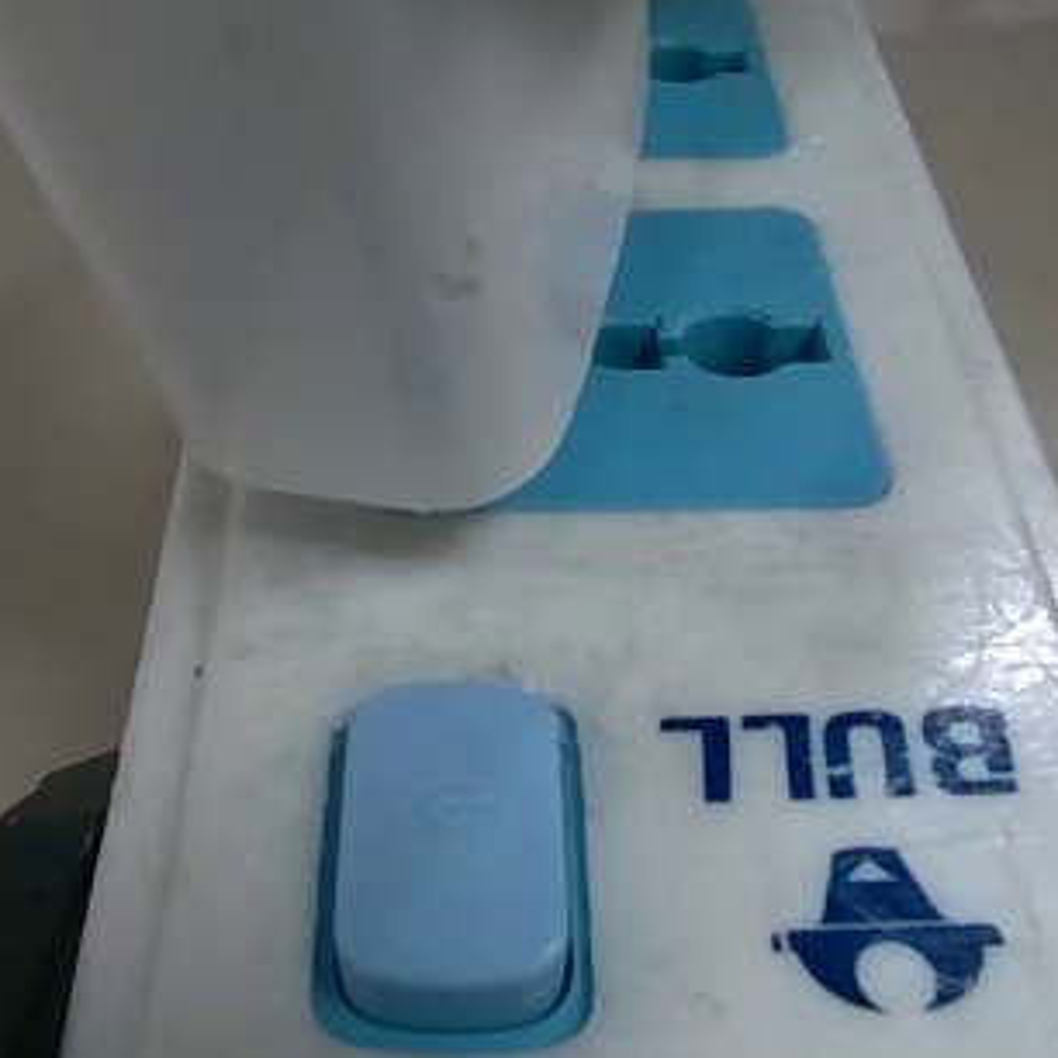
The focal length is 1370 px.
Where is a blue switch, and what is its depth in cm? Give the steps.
Location: (454, 911)
Opposite edges: (451, 682), (451, 1049)
Apparent size = 1049 − 682 = 367 px
Actual size ≈ 1.8 cm
Depth = focal length × actual size ÷ apparent size = 1370 × 1.8 ÷ 367 = 6.7 cm
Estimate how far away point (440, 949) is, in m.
0.061
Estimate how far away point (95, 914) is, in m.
0.066
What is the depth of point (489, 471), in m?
0.075
